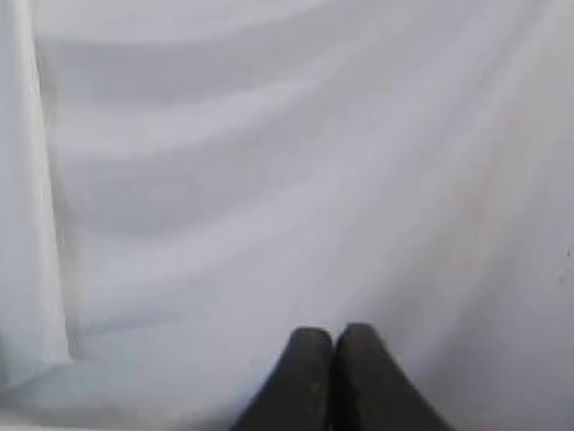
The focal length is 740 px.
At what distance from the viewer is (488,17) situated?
0.79 meters

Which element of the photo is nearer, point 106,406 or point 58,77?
point 58,77

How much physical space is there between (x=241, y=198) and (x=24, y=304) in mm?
258

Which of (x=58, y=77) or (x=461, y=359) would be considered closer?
(x=58, y=77)

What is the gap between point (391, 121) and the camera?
0.81 meters

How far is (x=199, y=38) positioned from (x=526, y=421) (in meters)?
0.58

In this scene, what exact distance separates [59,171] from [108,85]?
4.30 inches

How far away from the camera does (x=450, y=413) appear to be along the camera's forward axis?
0.88 m

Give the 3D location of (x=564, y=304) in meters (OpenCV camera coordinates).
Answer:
(0.325, 0.105, 0.860)

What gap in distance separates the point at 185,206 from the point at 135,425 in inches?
10.48

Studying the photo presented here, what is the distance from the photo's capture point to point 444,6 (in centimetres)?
78.5

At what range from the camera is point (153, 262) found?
2.766 ft

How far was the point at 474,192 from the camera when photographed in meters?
0.83

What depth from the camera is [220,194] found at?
825 millimetres

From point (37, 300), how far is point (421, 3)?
1.702 feet

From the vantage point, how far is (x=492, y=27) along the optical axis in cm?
79.3

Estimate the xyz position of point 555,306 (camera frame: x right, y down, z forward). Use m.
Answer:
(0.314, 0.106, 0.861)

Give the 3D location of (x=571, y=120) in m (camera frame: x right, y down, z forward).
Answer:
(0.317, -0.106, 0.816)

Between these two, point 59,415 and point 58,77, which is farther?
point 59,415

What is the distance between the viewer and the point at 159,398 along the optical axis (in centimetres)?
87.2
